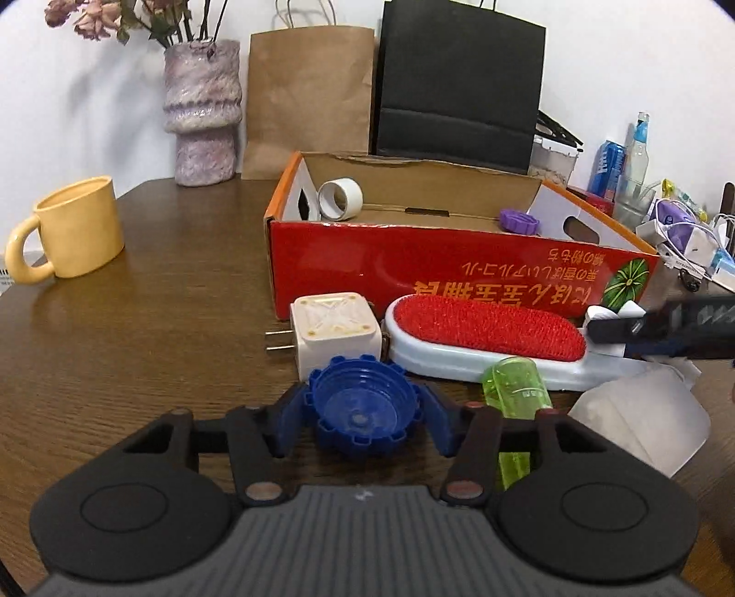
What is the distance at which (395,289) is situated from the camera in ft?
0.709

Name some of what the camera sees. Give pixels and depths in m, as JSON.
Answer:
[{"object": "red-faced lint brush", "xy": [482, 333], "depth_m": 0.183}, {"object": "purple cap", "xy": [519, 222], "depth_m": 0.386}, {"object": "green translucent tube", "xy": [514, 388], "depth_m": 0.153}, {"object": "cream plug adapter", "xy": [335, 333], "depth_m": 0.169}, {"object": "white tape roll", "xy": [340, 198], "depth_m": 0.371}, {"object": "red cardboard box", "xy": [459, 271], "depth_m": 0.211}]

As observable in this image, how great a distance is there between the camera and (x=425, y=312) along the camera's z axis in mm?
194

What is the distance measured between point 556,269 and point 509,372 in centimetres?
10.6

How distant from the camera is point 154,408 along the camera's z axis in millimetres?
154

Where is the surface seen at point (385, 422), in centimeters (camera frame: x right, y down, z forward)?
(0.8, 4.9, 14.0)

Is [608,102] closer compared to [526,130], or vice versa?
[526,130]

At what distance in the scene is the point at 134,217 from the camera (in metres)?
0.372

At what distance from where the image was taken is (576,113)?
20.92 inches

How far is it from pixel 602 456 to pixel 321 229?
0.554 ft

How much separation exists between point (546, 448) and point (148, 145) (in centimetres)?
74.8

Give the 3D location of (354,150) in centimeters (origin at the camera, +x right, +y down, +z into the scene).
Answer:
(-1.9, -24.3, 49.4)

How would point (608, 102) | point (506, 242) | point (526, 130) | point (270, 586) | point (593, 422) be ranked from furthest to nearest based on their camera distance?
point (608, 102), point (526, 130), point (506, 242), point (593, 422), point (270, 586)

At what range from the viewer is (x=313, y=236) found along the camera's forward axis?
0.189 meters

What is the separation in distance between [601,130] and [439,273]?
68.3 cm

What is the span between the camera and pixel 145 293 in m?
0.237

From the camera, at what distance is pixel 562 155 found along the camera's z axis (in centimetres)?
48.6

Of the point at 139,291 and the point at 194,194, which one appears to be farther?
the point at 194,194
